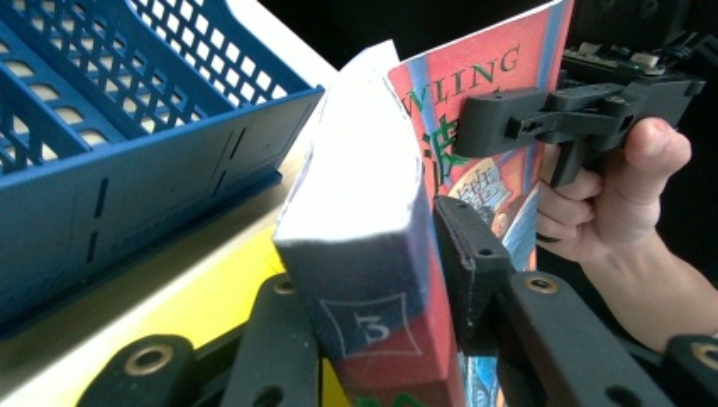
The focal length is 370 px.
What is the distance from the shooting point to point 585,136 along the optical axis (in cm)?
16.0

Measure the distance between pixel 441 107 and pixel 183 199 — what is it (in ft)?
0.516

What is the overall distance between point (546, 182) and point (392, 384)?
17.9 cm

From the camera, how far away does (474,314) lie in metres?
0.073

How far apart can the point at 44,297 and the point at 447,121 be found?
0.194 metres

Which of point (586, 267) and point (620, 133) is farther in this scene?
point (586, 267)

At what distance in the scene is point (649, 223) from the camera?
197 mm

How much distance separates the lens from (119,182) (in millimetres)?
151

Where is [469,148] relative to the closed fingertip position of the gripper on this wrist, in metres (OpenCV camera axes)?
(0.032, -0.028, 0.025)

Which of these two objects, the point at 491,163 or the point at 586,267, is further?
the point at 586,267

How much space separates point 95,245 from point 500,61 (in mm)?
192

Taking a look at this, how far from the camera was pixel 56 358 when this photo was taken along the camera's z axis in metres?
0.163

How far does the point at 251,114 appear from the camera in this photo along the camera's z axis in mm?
202

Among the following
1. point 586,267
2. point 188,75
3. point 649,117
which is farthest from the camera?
point 586,267

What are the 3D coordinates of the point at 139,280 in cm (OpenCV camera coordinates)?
(-12.3, 4.3, 20.4)

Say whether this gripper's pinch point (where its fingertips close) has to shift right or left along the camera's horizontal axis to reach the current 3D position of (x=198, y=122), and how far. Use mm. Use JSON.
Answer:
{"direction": "left", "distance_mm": 85}

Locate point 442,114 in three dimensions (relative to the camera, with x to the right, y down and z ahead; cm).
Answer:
(3.0, -3.2, 13.1)

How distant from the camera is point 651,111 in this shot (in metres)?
0.160

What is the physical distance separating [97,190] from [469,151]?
0.476ft

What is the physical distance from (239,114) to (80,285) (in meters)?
0.117

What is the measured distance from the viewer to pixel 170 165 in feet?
0.569

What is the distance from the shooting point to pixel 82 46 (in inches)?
9.38

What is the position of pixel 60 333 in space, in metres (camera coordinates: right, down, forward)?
(-0.140, 0.060, 0.170)

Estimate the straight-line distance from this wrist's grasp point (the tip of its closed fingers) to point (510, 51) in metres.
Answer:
0.082

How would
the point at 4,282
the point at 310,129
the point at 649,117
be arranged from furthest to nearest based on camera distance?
1. the point at 310,129
2. the point at 649,117
3. the point at 4,282

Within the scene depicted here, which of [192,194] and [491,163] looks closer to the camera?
[491,163]

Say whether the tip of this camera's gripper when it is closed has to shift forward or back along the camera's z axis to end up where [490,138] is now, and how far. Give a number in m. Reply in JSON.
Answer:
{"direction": "forward", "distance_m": 0.022}
